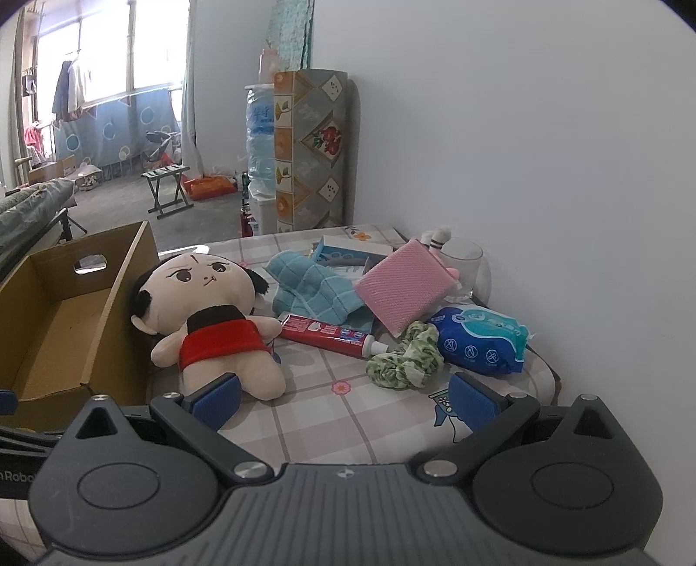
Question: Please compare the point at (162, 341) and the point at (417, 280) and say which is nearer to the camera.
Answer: the point at (162, 341)

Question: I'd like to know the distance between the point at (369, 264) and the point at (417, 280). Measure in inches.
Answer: 3.7 inches

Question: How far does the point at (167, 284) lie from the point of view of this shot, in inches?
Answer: 12.3 inches

